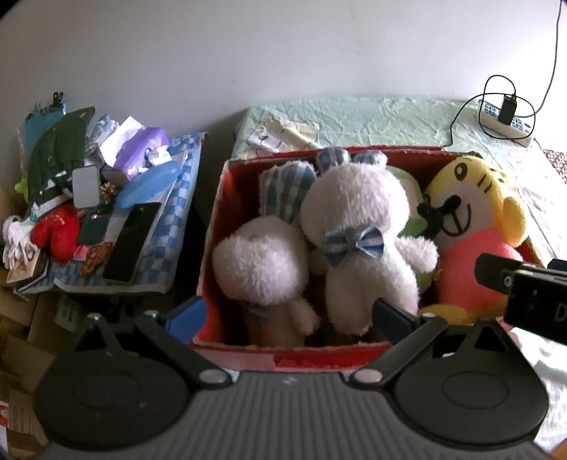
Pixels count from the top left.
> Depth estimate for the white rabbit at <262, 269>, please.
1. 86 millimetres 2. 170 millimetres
2. 170 millimetres
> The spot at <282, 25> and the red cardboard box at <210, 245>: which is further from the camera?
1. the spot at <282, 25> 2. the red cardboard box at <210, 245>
1. the spot at <282, 25>
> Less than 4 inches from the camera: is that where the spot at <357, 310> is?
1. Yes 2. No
2. No
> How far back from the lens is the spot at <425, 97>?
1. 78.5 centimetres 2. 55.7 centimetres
2. 55.7 centimetres
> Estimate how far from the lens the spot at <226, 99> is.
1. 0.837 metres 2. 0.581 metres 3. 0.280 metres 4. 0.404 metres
2. 0.581 metres
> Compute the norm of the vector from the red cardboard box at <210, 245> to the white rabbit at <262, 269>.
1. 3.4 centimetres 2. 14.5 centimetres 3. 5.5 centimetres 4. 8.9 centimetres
3. 5.5 centimetres
